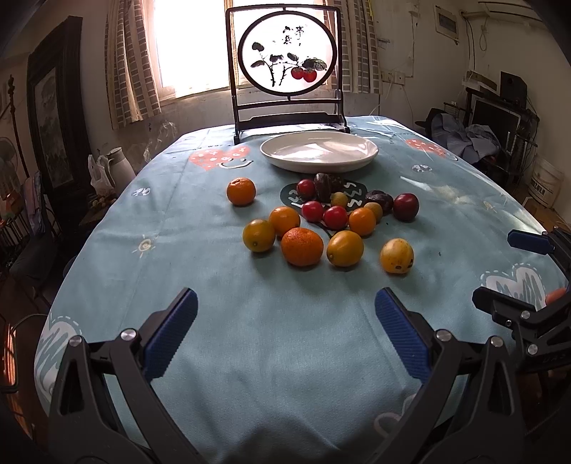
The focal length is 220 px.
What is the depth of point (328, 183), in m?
0.314
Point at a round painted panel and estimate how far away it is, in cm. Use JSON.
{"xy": [287, 59], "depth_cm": 52.7}
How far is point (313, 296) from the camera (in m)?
0.202
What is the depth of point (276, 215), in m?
0.260
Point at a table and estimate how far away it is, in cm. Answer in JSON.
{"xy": [286, 357], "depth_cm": 15.0}
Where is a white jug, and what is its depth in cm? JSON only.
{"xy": [120, 166], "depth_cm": 80.0}
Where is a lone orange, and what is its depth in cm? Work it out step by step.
Position in the image: (241, 191)
Edge pixels: (226, 192), (256, 192)
Size in the image = 256 − 226 = 30 px
Actual size ≈ 4.6 cm
Depth = focal length × actual size ÷ size in the image = 220 × 4.6 ÷ 30 = 33.7 cm
